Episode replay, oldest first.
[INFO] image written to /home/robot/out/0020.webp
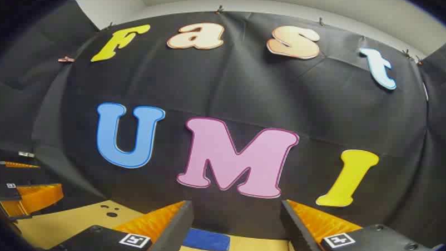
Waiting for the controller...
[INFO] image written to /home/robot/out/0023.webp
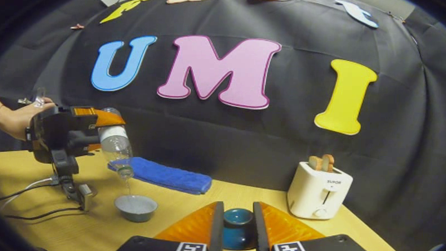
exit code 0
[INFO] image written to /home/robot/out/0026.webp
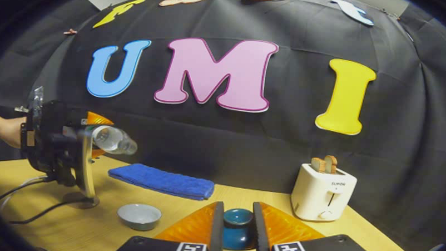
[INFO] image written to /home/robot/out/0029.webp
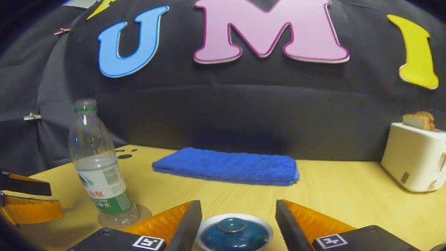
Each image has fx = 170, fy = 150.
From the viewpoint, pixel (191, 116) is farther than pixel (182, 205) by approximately 35 centimetres.
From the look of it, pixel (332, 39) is 28 centimetres from the camera.
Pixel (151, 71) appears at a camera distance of 46 centimetres.
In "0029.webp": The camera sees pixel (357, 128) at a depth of 34 centimetres.
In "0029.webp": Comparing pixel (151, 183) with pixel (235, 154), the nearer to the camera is pixel (151, 183).
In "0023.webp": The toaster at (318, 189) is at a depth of 31 centimetres.
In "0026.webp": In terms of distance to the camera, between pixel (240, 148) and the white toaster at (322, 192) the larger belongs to pixel (240, 148).
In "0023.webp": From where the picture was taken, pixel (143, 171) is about 48 centimetres away.
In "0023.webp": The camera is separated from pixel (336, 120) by 45 centimetres.
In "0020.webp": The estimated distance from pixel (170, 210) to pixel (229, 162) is 42 centimetres.
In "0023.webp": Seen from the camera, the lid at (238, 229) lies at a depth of 10 centimetres.
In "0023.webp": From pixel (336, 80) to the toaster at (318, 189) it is 39 centimetres.
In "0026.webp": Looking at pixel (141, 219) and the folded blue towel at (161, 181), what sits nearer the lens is pixel (141, 219).
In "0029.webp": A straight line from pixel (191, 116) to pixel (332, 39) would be 46 centimetres long.
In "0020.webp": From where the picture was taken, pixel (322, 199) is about 48 centimetres away.
